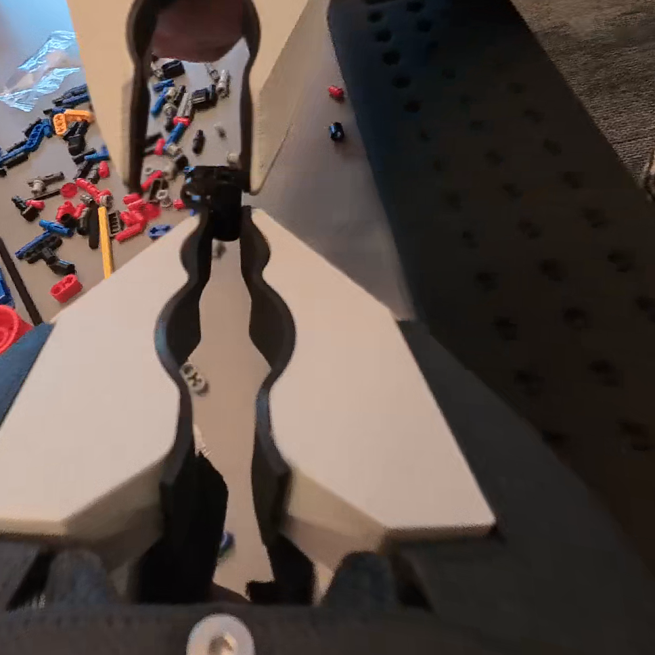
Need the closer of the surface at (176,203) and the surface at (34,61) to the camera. the surface at (176,203)
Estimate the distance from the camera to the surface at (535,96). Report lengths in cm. It's roughly 27.5 cm from the lens.
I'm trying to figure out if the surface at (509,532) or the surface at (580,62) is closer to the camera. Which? Should be the surface at (509,532).
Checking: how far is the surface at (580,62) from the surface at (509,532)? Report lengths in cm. roughly 149.0 cm
